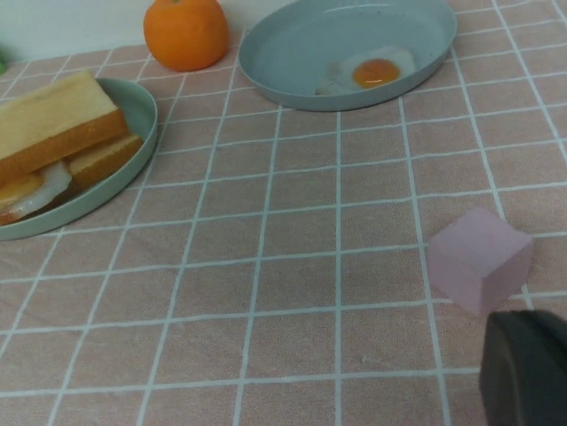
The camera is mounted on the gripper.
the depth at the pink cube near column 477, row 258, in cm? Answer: 24.1 cm.
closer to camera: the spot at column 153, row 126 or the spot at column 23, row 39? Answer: The spot at column 153, row 126.
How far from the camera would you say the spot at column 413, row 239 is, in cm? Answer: 30.7 cm.
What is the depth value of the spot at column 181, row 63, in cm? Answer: 50.0 cm.
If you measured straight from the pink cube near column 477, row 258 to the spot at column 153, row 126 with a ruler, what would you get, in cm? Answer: 26.8 cm.
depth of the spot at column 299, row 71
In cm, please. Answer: 46.6 cm.
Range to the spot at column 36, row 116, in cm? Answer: 40.1 cm.
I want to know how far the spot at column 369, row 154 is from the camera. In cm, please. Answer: 37.1 cm.
